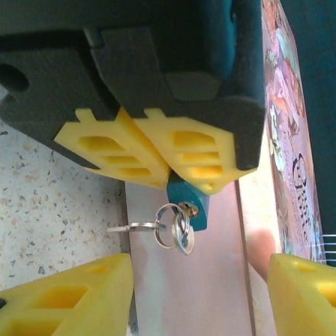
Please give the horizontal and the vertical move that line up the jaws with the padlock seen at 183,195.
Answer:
left by 0.6 cm, up by 1.6 cm
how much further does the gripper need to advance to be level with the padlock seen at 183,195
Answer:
1.7 cm
